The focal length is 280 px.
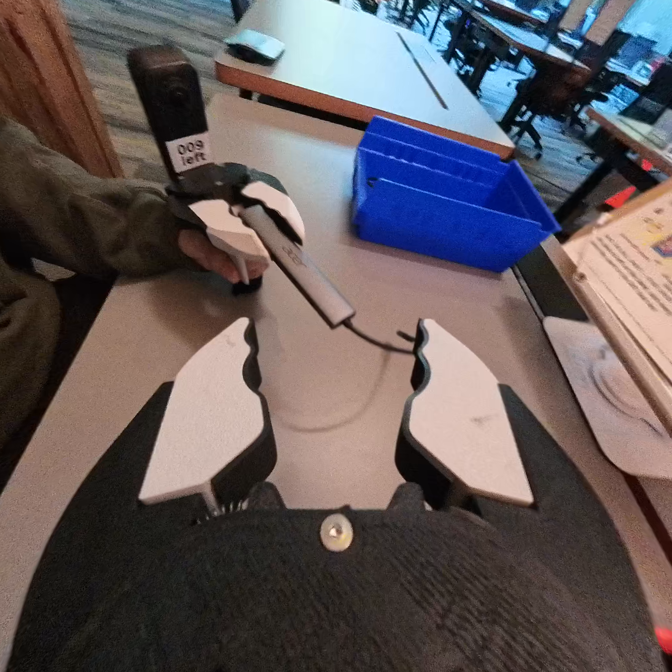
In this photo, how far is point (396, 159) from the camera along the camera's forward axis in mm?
526

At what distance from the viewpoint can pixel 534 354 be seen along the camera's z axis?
0.403m

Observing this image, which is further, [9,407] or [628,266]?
[628,266]

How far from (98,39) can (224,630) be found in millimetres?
3797

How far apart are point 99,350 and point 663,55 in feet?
23.634

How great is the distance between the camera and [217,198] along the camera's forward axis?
0.821 feet

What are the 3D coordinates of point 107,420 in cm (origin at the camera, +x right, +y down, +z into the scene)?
(-18.9, 7.0, 23.4)

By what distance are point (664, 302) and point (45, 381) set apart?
0.617 metres

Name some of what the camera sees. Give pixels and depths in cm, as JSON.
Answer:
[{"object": "stand", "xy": [625, 262], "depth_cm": 31.7}]

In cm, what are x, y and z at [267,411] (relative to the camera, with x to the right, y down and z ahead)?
(-1.9, 2.1, 7.9)

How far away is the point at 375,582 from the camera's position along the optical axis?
0.044 meters

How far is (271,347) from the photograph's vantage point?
1.013ft

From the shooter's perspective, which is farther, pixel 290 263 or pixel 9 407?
pixel 9 407

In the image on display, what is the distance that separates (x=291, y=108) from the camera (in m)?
0.680

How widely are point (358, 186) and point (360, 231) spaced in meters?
0.072

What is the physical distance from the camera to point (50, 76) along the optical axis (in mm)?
579

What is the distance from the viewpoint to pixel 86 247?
0.303 meters

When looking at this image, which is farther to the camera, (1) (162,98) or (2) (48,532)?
(1) (162,98)
